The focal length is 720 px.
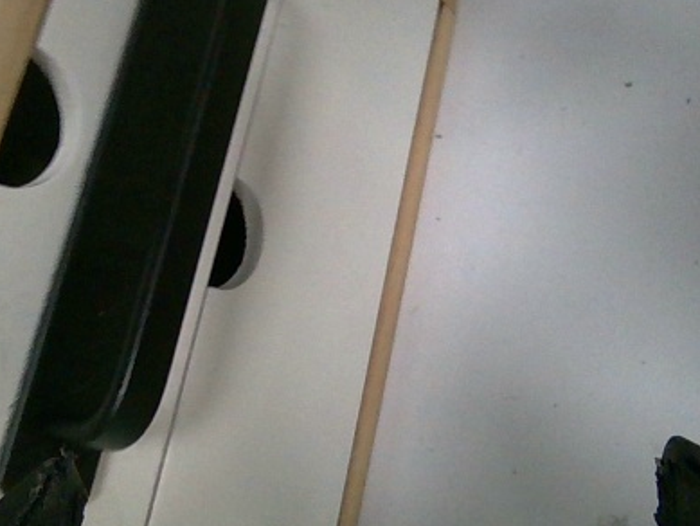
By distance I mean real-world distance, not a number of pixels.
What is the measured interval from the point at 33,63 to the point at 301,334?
0.136 meters

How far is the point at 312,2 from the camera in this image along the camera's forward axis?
28.0 cm

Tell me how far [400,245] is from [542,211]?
0.208 ft

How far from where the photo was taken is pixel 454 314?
316mm

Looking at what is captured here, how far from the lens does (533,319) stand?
296 mm

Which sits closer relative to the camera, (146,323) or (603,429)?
(146,323)

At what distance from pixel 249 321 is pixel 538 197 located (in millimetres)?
141

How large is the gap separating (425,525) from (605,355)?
9.7cm

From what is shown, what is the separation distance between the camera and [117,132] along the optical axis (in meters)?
0.195

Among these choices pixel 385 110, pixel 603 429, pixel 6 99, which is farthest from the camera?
pixel 385 110

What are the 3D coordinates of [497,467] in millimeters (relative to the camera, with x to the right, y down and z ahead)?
(57, 80, 282)

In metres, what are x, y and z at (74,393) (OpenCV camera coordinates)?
(-0.069, 0.033, 0.174)

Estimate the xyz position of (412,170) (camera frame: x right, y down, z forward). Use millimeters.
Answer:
(29, -43, 343)

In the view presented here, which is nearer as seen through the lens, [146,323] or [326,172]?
[146,323]

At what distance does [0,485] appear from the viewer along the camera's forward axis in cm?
17.1

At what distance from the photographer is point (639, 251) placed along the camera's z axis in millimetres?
284

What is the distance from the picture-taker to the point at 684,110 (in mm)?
294

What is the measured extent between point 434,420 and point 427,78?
163 mm

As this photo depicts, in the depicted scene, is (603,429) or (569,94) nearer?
(603,429)

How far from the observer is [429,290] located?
328 mm

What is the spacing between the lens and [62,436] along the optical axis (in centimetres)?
17.3

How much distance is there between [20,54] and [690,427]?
0.238 m

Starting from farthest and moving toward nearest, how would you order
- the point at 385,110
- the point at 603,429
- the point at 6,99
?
1. the point at 385,110
2. the point at 603,429
3. the point at 6,99
